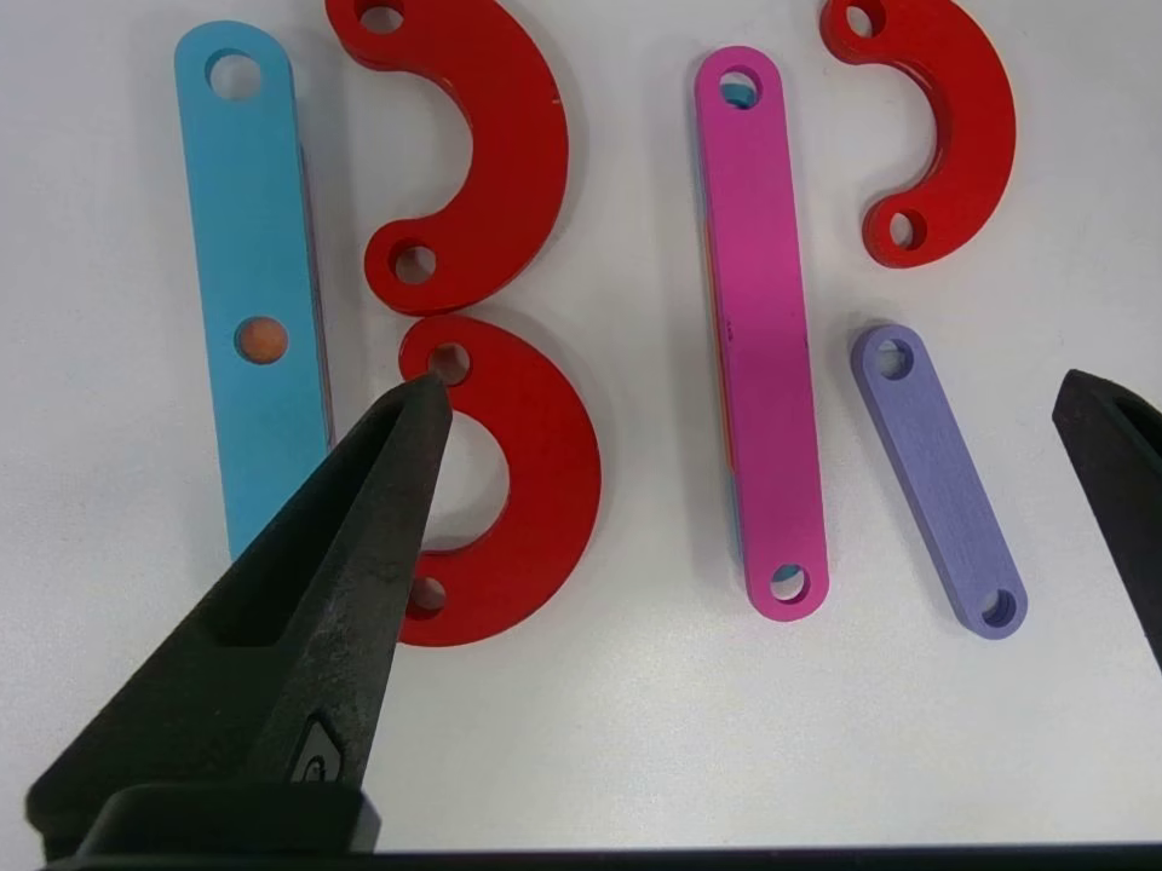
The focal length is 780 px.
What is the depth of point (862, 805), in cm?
20.3
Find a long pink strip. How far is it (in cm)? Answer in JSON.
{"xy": [760, 328], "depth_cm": 18.2}
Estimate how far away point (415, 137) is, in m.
0.169
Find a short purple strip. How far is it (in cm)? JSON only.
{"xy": [937, 479], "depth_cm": 19.5}
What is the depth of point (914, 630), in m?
0.204
